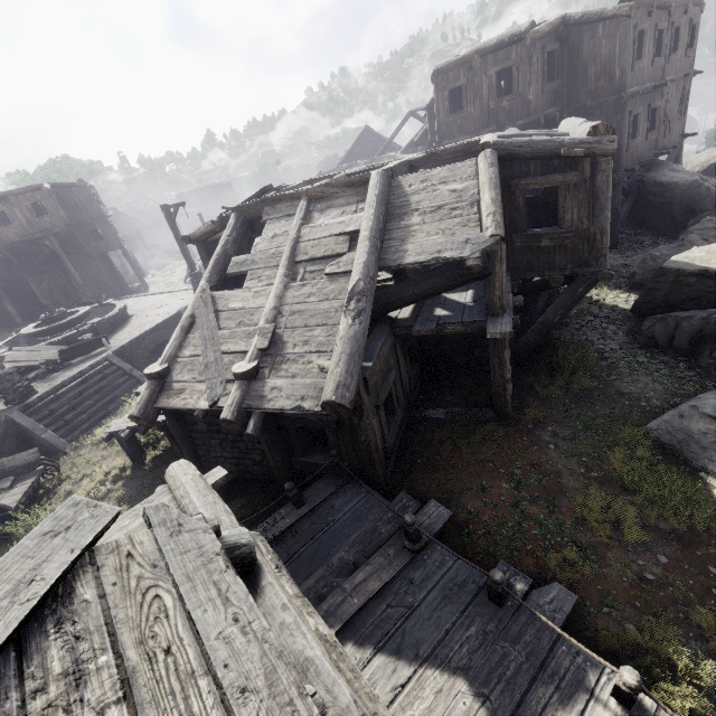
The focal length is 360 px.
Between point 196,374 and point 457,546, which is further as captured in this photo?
point 196,374

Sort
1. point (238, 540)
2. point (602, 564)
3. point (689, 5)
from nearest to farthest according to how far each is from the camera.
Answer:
1. point (238, 540)
2. point (602, 564)
3. point (689, 5)

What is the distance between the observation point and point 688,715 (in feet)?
13.4

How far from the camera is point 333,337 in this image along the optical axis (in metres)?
6.85

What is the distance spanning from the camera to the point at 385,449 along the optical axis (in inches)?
310

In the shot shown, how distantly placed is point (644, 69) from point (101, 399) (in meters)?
25.2

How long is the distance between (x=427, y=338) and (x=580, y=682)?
7.88m

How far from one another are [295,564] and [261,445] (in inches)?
102

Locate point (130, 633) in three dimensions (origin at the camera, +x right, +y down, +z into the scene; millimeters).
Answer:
(-1349, 1634, 2121)

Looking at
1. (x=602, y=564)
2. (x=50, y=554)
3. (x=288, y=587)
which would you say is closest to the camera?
(x=50, y=554)

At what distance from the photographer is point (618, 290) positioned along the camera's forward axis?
1264 centimetres

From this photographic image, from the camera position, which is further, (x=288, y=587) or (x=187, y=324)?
(x=187, y=324)

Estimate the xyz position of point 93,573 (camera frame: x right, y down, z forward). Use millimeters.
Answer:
(-1745, 1420, 2361)

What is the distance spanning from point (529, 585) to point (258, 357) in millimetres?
5982

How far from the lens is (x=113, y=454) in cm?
1129

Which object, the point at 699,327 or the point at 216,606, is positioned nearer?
the point at 216,606

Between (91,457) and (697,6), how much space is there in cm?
3155

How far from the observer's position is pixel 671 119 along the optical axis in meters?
17.4

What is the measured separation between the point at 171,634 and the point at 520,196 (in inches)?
370

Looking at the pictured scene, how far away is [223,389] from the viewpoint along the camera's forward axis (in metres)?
7.22

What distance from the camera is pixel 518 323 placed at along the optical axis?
7352 millimetres

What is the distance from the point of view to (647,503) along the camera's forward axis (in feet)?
20.1

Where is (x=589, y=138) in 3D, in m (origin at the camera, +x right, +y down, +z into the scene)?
(4.73, -4.50, 7.34)
